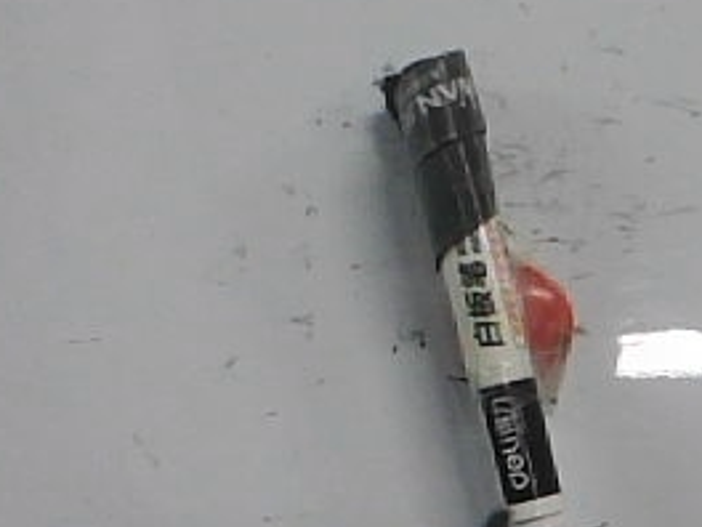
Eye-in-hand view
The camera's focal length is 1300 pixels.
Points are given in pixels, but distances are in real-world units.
- the spot at pixel (668,512)–the spot at pixel (493,264) distance: 3.0 inches
- the spot at pixel (668,512) distance from lens: 12.3 inches
- distance from the spot at pixel (216,238) to the spot at pixel (283,304): 1.0 inches
- the spot at pixel (216,238) z-depth: 13.3 inches
- measured depth of the spot at pixel (105,195): 13.6 inches
